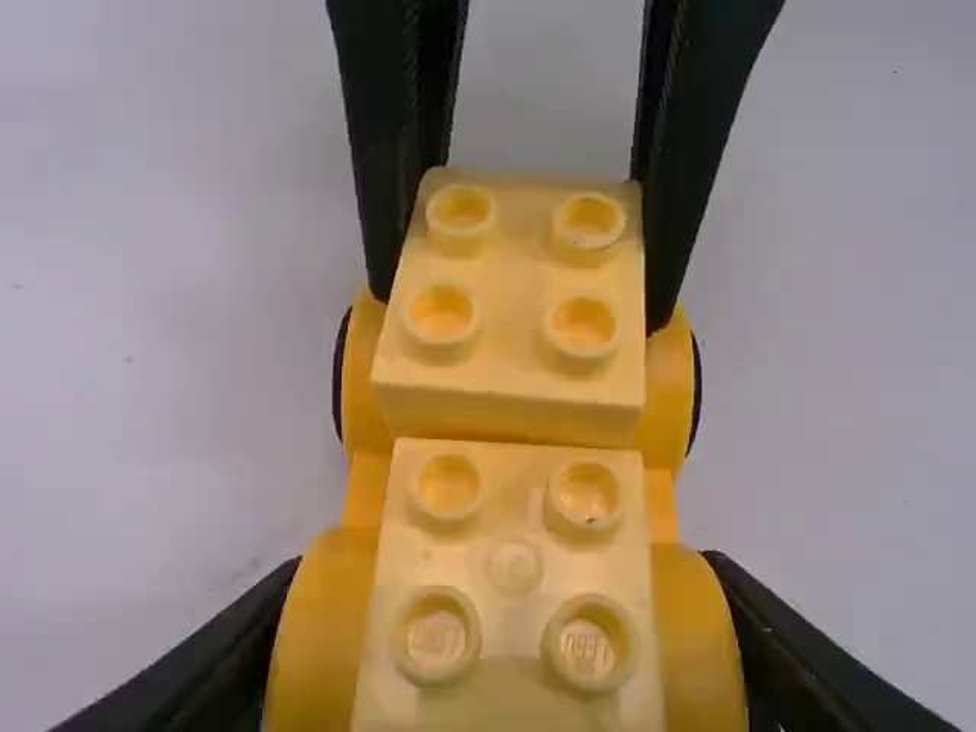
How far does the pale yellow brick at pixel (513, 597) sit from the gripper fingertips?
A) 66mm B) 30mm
B
